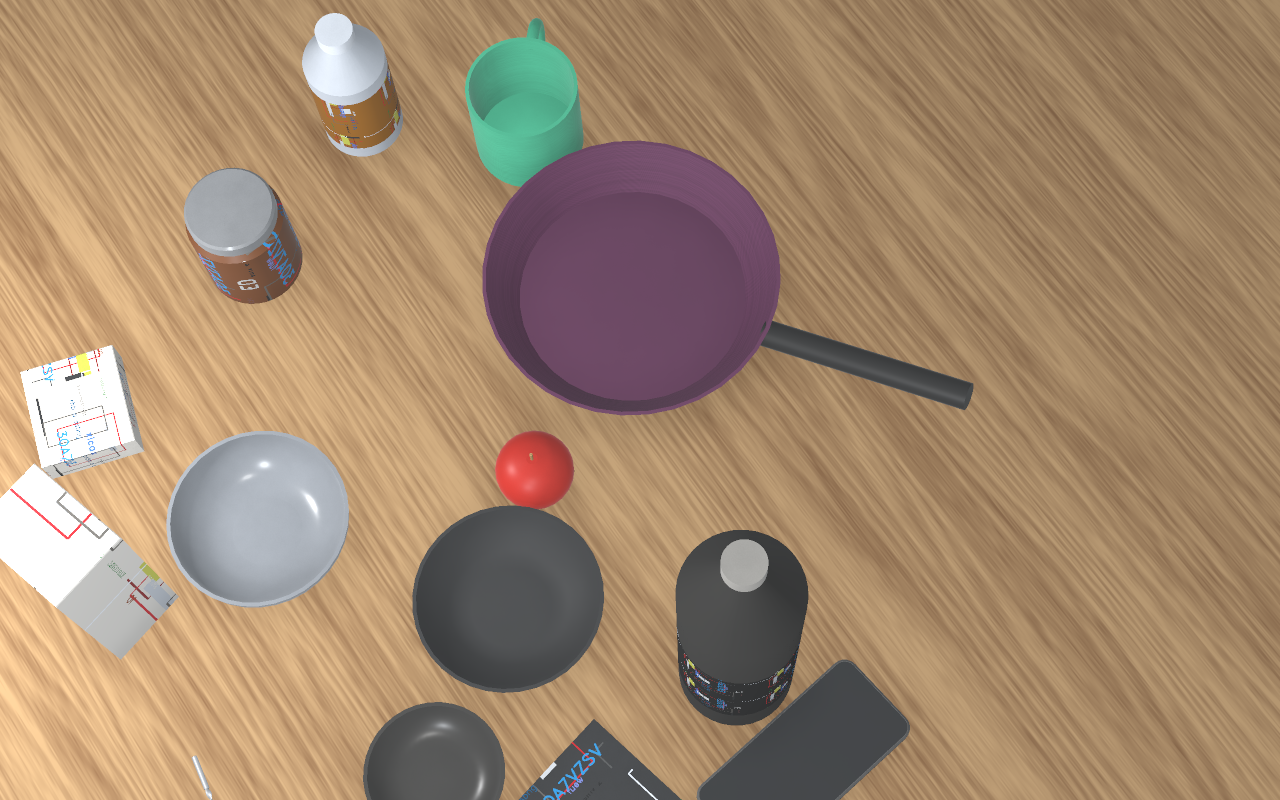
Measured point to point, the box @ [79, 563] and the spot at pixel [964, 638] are 2.2ft apart.
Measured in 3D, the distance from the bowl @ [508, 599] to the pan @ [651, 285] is 0.9ft.
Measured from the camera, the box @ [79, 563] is 4.6ft away.
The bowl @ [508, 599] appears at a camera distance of 5.1ft.
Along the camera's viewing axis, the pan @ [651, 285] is 5.4ft out.
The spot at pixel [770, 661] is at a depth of 4.4ft.
